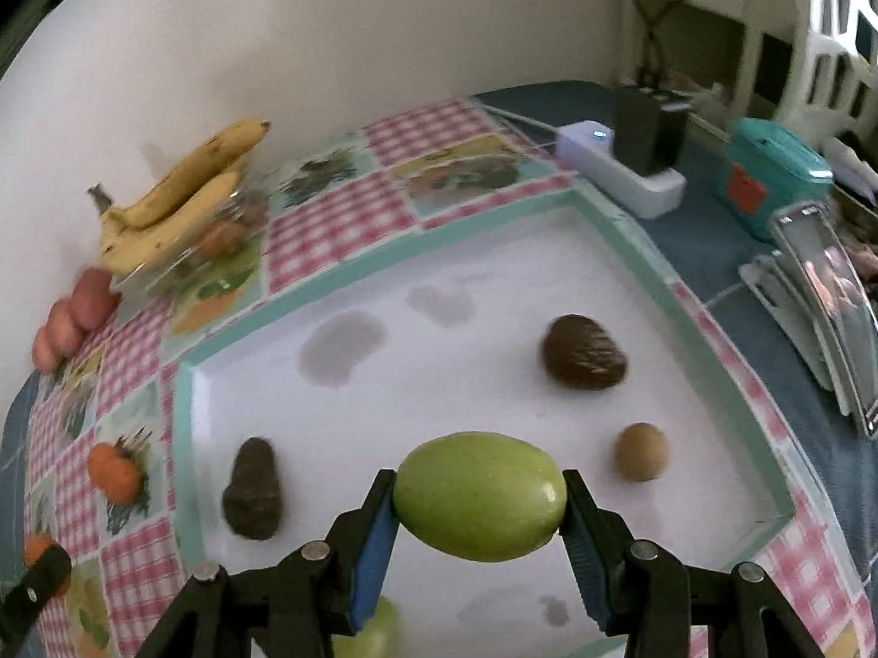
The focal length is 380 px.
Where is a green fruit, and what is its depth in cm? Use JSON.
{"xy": [485, 496], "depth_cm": 9.2}
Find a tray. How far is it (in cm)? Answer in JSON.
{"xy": [410, 344], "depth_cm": 21.1}
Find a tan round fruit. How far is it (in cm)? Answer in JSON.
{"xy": [642, 452], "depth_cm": 15.0}
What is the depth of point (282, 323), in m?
0.22
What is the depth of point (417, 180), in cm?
28.7
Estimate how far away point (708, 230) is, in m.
0.23
